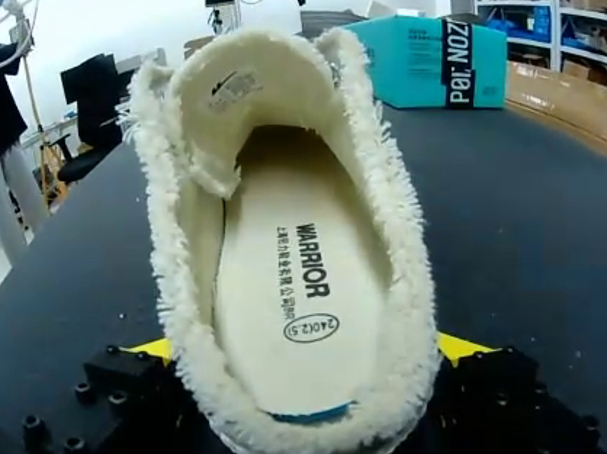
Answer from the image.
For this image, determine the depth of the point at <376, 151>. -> 8.8 centimetres
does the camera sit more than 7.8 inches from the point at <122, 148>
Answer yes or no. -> yes
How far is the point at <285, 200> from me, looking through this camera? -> 14.2 centimetres
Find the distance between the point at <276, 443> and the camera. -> 4.7 centimetres
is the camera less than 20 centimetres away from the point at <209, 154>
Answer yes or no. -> yes
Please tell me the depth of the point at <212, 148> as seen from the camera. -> 12.4 centimetres
